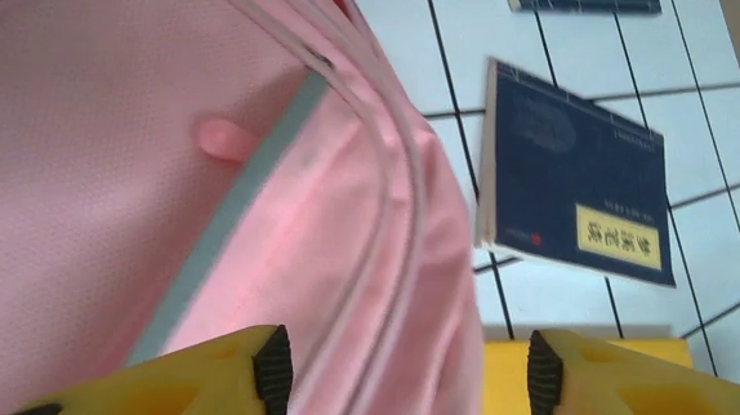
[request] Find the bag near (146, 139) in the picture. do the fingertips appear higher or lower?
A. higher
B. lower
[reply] B
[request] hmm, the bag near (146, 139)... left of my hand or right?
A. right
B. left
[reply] B
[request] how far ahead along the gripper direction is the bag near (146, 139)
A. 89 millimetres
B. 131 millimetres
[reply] A
